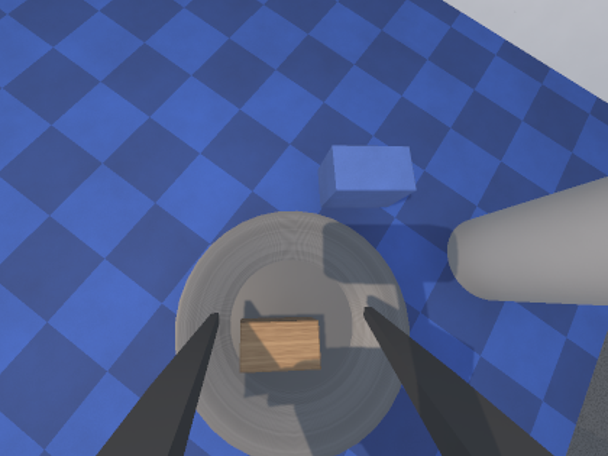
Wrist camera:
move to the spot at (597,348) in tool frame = right 0.252 m, down 0.065 m, forward 0.053 m
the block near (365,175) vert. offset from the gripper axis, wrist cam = up 0.072 m
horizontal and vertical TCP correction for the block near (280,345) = left 0.005 m, down 0.030 m
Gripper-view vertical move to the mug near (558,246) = up
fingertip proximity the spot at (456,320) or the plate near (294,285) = the plate near (294,285)
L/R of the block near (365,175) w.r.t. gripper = right
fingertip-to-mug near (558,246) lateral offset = right 0.143 m
